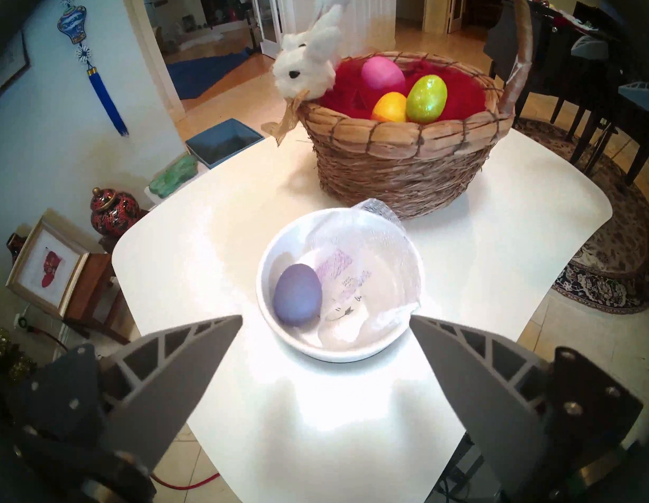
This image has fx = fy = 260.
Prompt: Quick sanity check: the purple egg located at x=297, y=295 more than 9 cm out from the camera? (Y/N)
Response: Y.

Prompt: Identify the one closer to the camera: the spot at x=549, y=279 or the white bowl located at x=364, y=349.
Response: The white bowl located at x=364, y=349 is closer to the camera.

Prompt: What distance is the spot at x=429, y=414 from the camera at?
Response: 18.7 cm or so.

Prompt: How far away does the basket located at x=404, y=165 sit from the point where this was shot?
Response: Roughly 23.2 cm from the viewpoint.

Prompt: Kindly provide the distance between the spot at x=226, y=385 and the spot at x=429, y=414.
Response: It's about 17.1 cm.

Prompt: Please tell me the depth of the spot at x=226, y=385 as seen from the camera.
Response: Around 21.4 cm.

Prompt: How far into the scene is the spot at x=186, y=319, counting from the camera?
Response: The spot at x=186, y=319 sits about 25.3 cm away.

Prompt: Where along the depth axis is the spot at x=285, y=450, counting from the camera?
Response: About 18.2 cm.

